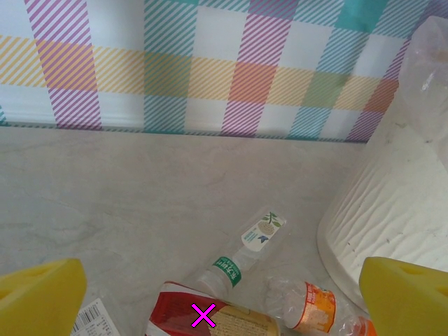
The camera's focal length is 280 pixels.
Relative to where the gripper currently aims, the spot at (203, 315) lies 0.7 in to the left and 7.6 in down.
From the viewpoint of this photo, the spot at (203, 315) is 11.3 in away.
